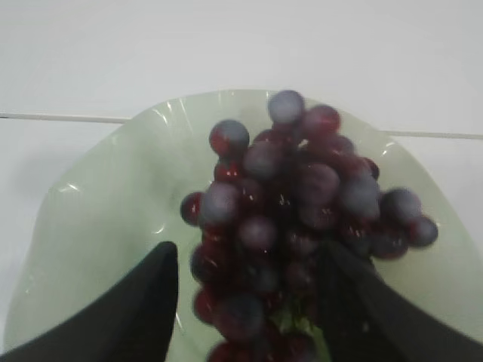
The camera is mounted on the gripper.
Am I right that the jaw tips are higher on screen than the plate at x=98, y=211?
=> no
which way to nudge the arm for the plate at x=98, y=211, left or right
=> left
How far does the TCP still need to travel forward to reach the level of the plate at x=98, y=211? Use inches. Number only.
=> 2.9
